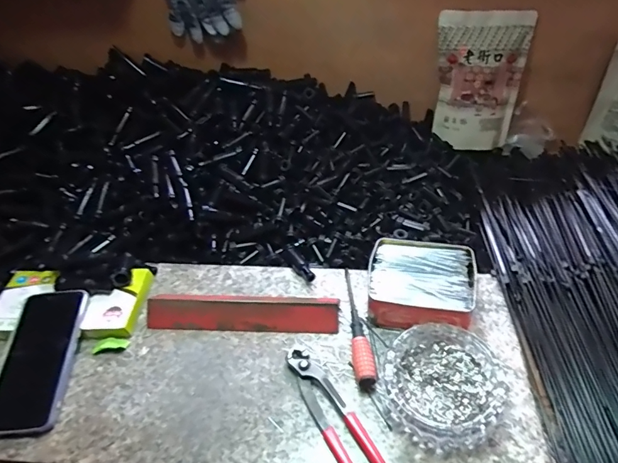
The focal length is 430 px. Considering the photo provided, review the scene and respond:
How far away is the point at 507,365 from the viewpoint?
1.509 feet

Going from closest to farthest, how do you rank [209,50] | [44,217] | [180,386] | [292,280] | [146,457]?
[146,457] → [180,386] → [292,280] → [44,217] → [209,50]

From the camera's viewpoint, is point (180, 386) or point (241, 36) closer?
point (180, 386)

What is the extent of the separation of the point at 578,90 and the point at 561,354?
1.642 feet

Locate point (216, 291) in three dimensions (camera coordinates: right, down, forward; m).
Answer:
(-0.121, 0.080, 0.580)

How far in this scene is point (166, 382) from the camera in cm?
49.3

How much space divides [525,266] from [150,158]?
55.7cm

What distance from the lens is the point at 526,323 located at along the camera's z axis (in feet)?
1.627

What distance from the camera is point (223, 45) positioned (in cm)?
74.2

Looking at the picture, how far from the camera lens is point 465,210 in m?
0.656

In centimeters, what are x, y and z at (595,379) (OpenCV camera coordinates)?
(30.4, 15.7, 43.8)

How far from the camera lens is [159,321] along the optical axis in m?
0.546

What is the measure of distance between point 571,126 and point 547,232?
0.304 metres

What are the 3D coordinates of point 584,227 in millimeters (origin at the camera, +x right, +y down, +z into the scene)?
(372, -6, 559)

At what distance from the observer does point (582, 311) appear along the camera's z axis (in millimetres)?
486

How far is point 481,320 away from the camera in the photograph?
505 millimetres

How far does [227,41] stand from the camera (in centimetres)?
73.4

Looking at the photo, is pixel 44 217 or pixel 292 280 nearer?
pixel 292 280

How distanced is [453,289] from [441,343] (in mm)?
68

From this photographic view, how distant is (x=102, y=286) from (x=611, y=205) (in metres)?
0.683

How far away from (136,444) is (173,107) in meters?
0.480

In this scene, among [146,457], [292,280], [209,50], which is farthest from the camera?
[209,50]

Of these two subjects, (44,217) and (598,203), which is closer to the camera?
(598,203)
